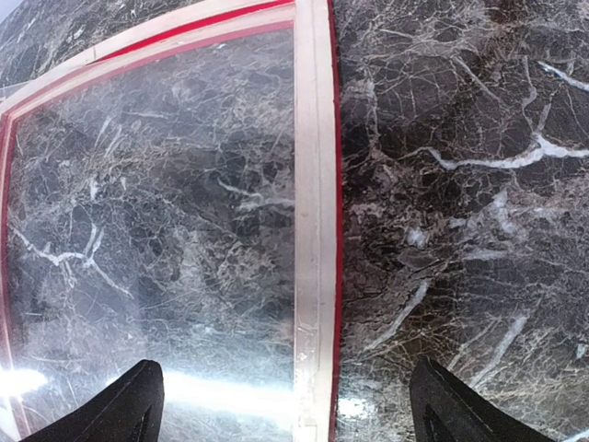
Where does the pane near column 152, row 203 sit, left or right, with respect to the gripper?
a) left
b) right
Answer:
a) left
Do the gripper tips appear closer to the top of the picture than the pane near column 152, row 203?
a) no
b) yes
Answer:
a) no
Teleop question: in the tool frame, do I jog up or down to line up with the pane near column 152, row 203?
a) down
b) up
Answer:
b) up
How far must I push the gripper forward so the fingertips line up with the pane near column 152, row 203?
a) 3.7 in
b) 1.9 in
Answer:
a) 3.7 in
